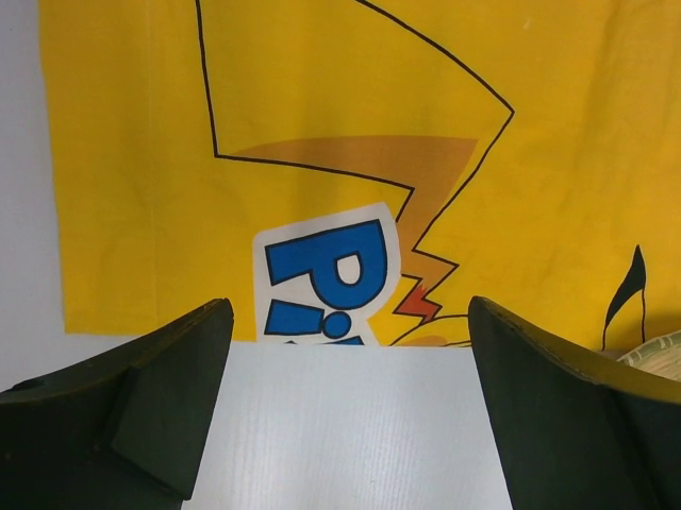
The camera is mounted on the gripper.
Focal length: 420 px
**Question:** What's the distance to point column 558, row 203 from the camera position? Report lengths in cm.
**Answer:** 24 cm

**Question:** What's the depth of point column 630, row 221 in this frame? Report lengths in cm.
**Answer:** 25 cm

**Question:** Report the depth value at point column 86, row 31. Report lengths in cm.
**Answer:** 18 cm

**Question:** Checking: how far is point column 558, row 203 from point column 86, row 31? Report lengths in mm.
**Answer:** 252 mm

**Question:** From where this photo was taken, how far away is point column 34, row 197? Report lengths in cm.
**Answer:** 19 cm

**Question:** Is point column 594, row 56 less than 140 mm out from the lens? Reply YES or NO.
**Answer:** NO

